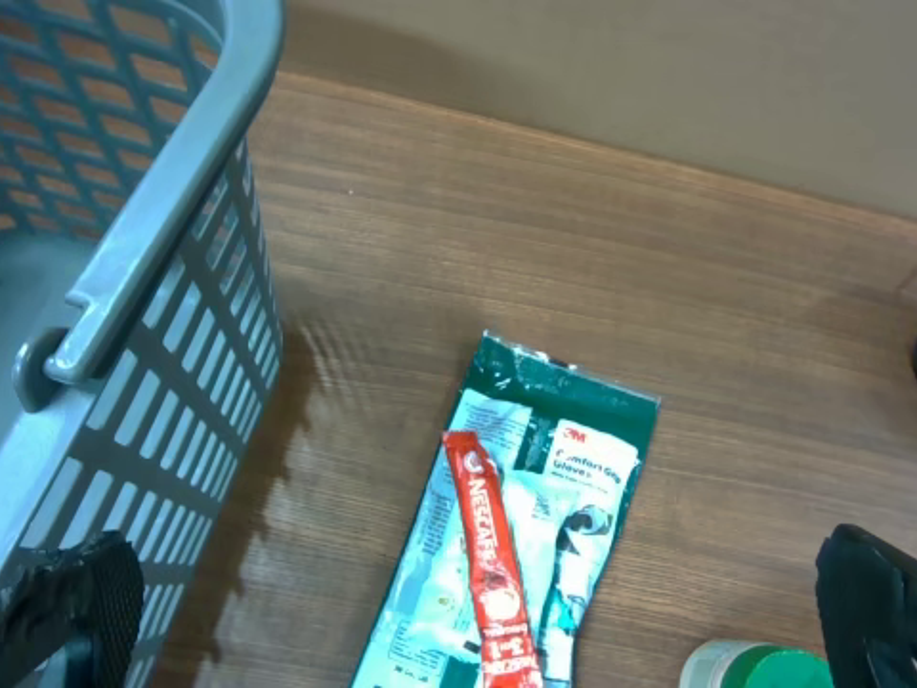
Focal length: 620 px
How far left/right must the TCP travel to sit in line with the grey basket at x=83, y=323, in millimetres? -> Left 105 millimetres
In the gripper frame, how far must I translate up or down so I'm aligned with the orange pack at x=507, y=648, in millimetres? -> Down 233 millimetres
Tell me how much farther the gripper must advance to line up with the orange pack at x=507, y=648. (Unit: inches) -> About 6.5 inches
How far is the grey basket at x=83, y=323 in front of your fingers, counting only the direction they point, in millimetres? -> About 73 millimetres
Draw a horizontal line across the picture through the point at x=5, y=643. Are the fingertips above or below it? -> Above
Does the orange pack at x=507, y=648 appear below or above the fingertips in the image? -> Below
